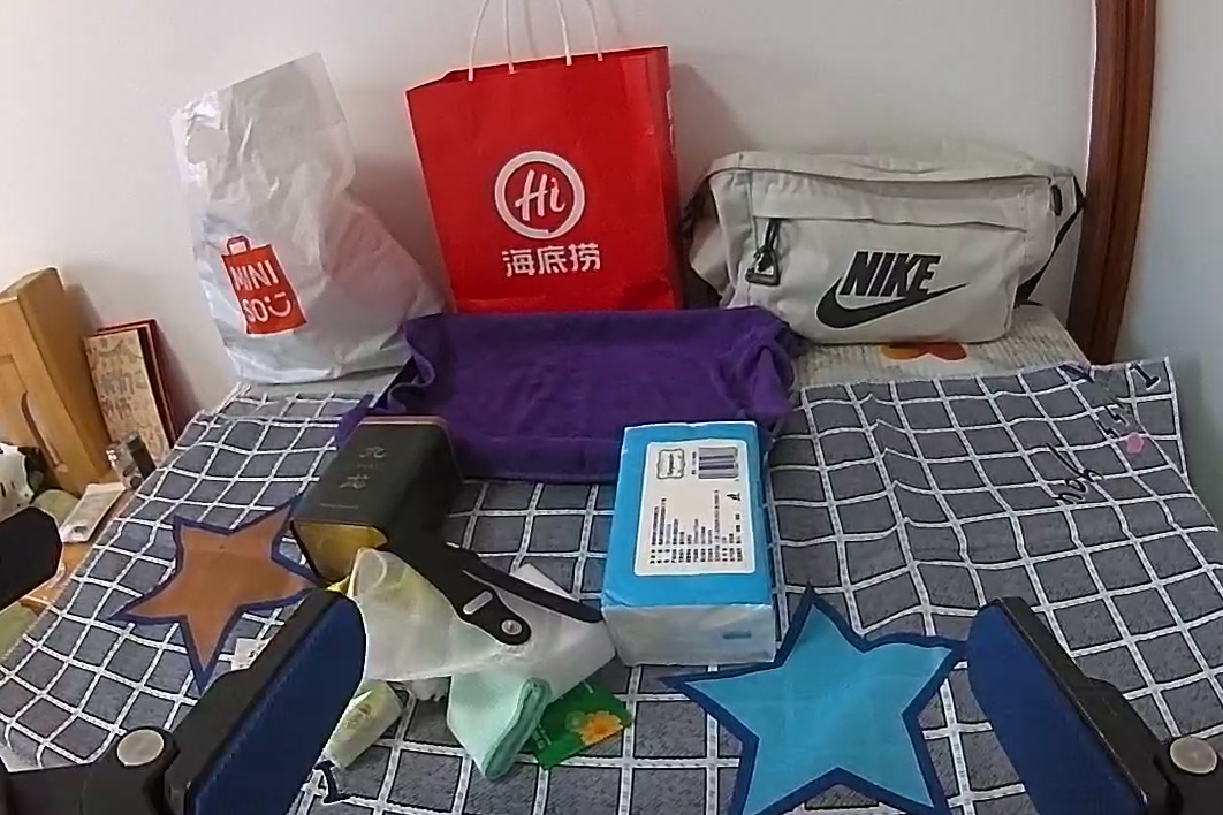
To grasp the blue tissue pack, what opening width is needed in centimeters? Roughly is fine. Don't use digits.
nine centimetres
Does the purple cloth at x=534, y=393 or the blue tissue pack sit farther from the camera?
the purple cloth
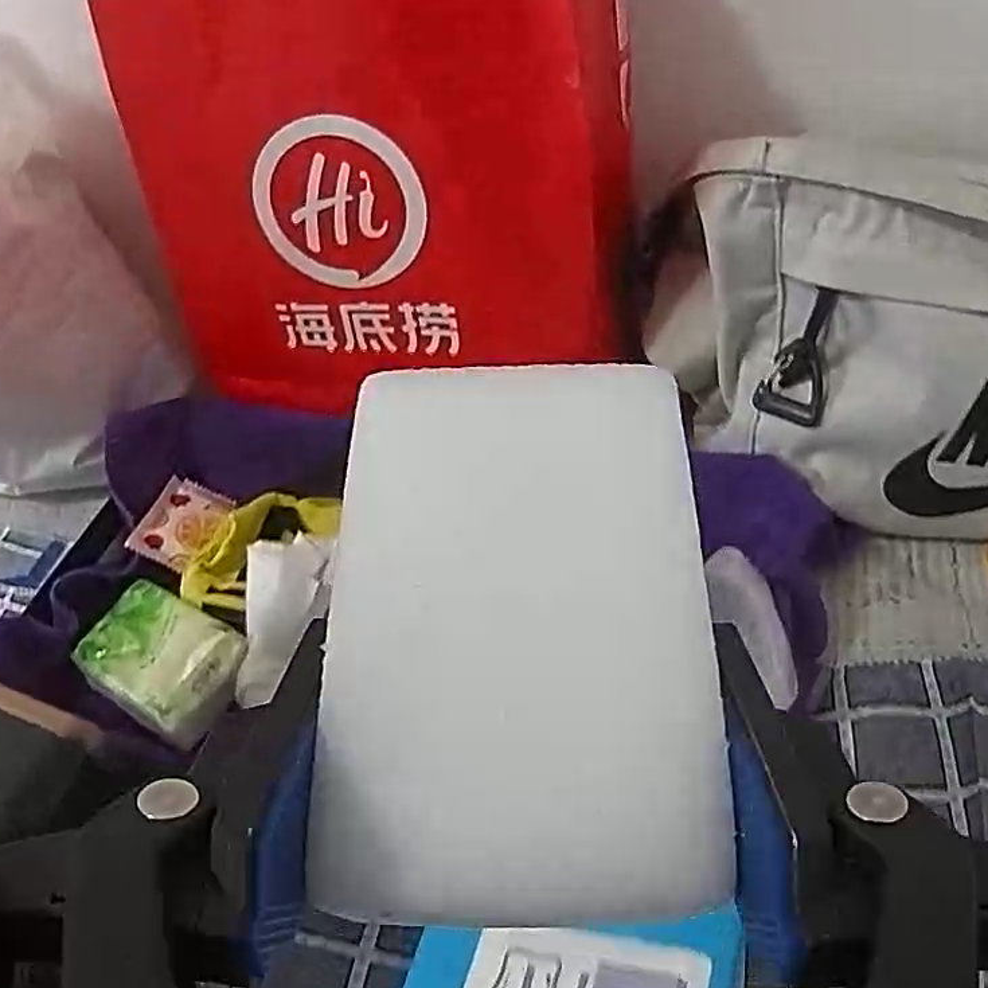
To grasp the white foam block, what opening width is needed in centimeters? Roughly is fine. Don't use digits.
five centimetres
Does the white foam block or the grey Nike bag sit farther from the camera?
the grey Nike bag
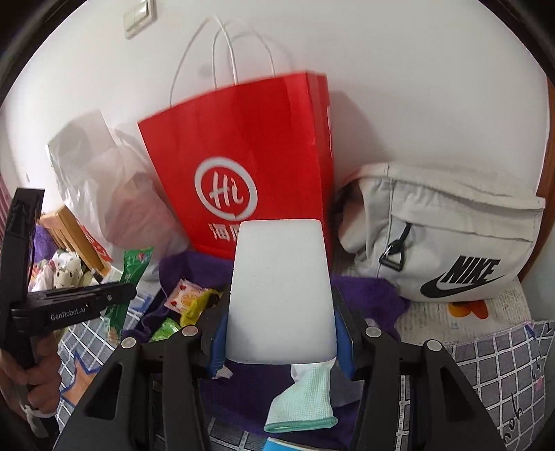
Does the white foam block or the grey Nike bag sit farther from the camera?
the grey Nike bag
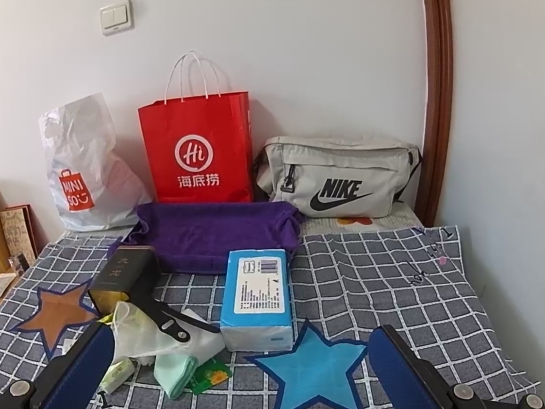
Does the purple cloth at x=191, y=238 or the blue tissue pack sit farther from the camera?
the purple cloth
